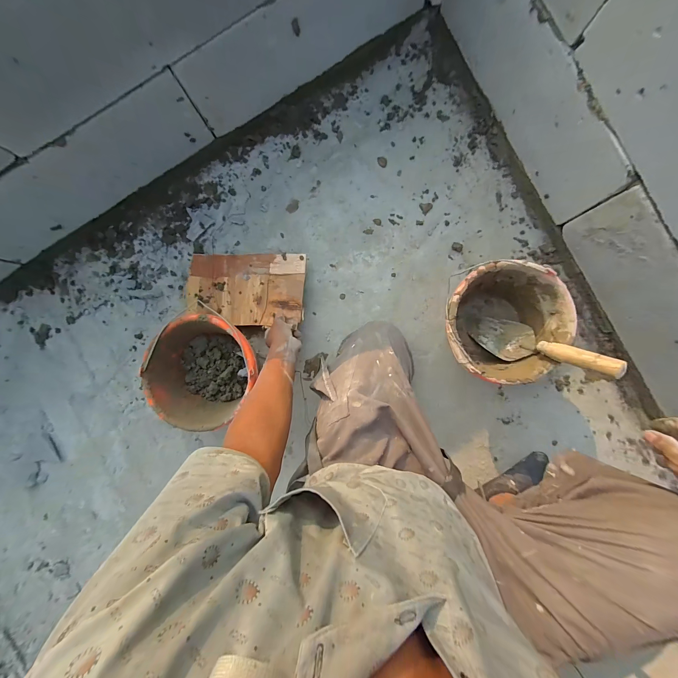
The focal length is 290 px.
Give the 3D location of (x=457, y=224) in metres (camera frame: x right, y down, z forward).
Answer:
(0.303, -0.291, 0.738)

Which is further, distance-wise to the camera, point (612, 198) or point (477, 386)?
point (477, 386)

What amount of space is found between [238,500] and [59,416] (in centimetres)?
82.6

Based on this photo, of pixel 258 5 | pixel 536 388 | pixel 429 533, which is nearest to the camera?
pixel 429 533

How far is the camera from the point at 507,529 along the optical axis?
1.344 feet

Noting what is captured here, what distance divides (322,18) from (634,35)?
54.1 centimetres

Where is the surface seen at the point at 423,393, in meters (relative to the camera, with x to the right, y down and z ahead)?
(0.215, 0.139, 0.736)

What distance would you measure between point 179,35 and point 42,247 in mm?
596

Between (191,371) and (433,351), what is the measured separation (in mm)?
596

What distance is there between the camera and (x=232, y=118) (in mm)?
706

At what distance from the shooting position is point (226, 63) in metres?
0.588

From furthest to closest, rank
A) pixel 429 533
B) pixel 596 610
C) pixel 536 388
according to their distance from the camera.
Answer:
pixel 536 388 → pixel 596 610 → pixel 429 533

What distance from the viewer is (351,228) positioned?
29.58 inches

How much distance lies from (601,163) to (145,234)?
1.023m

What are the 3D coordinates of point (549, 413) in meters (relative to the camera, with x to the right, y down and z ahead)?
(0.532, 0.188, 0.729)

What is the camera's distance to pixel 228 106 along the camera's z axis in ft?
2.218

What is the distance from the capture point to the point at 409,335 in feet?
2.444

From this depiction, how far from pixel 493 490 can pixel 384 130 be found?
0.923 m

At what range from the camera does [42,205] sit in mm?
641

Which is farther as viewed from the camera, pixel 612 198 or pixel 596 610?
pixel 612 198

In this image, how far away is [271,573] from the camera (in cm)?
20.2

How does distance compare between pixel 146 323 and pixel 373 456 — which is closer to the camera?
pixel 373 456

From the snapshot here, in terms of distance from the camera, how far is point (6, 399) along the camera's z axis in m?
0.779
